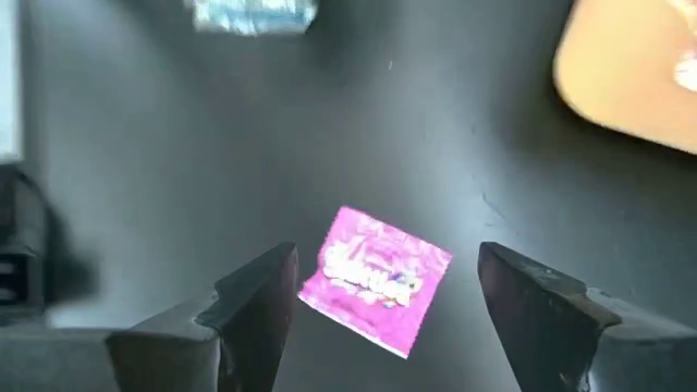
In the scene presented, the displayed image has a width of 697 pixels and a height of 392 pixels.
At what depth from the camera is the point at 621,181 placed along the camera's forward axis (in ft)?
0.762

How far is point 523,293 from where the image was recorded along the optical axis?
8.1 cm

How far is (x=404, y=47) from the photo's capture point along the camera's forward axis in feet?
0.918

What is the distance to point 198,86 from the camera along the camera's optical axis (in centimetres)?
30.0

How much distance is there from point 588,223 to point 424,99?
0.460 ft

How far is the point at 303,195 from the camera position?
0.861 feet

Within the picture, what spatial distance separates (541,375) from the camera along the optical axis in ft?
0.247

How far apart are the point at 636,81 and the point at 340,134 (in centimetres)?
19.0

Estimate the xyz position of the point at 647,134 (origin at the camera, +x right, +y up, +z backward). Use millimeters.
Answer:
(190, 41, -227)

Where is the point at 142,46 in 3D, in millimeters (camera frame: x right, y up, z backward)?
(-193, 139, -320)

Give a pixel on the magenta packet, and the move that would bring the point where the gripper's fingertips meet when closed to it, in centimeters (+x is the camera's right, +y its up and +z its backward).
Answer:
(375, 277), offset (0.4, -3.4, -12.9)

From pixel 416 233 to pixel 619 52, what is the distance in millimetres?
166

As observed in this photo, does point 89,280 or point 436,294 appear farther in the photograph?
point 89,280

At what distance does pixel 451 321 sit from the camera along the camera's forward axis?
227 mm

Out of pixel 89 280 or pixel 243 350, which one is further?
pixel 89 280

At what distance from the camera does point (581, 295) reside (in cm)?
7.1

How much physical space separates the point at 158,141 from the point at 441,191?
232 mm
